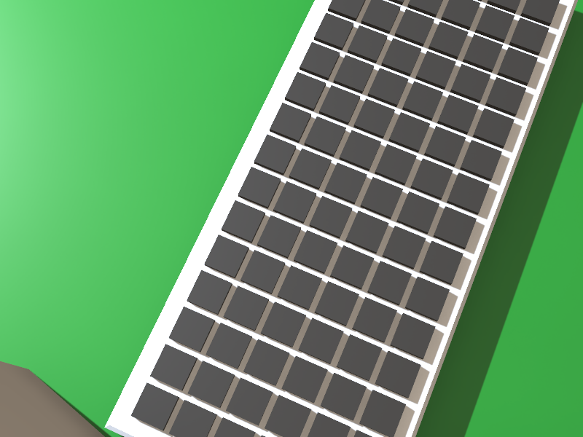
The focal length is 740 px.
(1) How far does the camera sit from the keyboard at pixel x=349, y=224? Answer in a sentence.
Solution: The keyboard at pixel x=349, y=224 has a depth from the camera of 35.8cm.
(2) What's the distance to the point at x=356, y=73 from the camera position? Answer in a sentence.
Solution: The z-distance from the camera to the point at x=356, y=73 is 37.9cm.
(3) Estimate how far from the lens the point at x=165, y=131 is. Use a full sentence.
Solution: The camera's distance to the point at x=165, y=131 comes out to 38.8cm.
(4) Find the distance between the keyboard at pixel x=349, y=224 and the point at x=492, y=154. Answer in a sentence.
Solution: The actual distance between the keyboard at pixel x=349, y=224 and the point at x=492, y=154 is close to 8.0cm.
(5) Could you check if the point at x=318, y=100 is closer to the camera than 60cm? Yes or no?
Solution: Yes
